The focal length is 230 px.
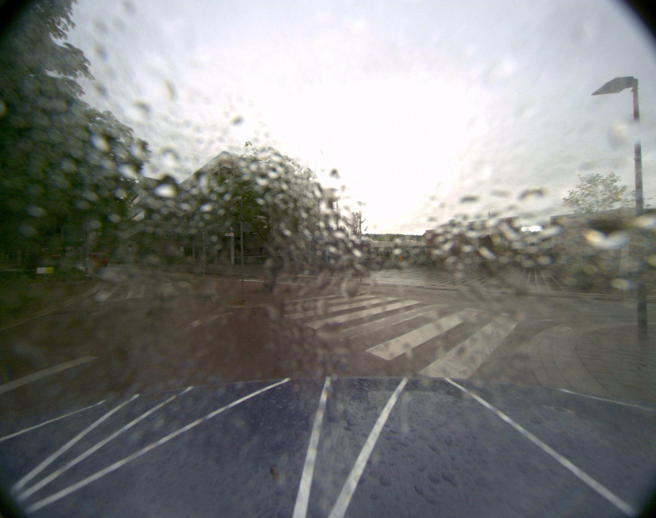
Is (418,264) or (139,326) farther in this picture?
(418,264)

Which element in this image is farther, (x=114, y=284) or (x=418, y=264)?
(x=418, y=264)

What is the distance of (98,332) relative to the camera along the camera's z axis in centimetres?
524

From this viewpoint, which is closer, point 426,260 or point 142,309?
point 142,309

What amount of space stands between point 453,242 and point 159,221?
211ft

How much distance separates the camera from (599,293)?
14628mm

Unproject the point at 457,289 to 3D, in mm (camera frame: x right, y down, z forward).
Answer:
(8418, 1834, 15135)

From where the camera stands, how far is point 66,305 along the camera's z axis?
308 inches

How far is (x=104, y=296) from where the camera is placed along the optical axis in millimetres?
9767

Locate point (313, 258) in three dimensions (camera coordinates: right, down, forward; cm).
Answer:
(-269, -45, 3982)

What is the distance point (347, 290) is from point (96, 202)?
16.8 meters

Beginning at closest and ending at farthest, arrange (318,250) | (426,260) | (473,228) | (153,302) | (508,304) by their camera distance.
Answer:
(153,302) → (508,304) → (318,250) → (426,260) → (473,228)

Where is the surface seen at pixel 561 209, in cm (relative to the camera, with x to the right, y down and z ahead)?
(1595, -356, 1580)

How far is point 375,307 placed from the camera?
346 inches

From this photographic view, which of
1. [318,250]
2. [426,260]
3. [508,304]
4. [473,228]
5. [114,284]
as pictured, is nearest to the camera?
[508,304]

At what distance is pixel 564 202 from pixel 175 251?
51.2 m

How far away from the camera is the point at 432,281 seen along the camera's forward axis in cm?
1985

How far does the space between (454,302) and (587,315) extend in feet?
13.5

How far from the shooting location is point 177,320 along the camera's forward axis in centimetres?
623

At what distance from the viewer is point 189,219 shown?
38.3m

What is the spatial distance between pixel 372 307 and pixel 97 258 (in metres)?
41.0

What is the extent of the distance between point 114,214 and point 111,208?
1.55 feet

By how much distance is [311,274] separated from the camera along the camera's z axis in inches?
878
